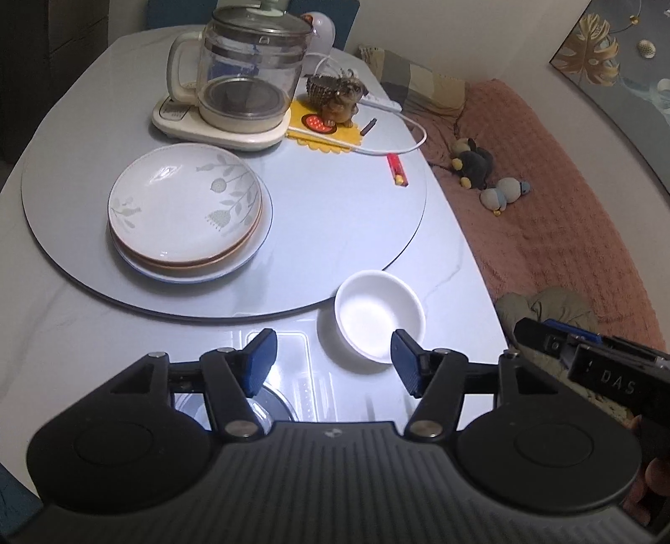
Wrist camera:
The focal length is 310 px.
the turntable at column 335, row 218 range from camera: 45.9 centimeters
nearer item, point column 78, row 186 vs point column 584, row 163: Point column 78, row 186
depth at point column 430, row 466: 4.8 centimeters
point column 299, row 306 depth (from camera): 36.6 centimeters
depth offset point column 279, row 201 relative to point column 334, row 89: -11.8 centimeters
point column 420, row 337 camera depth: 36.8 centimeters
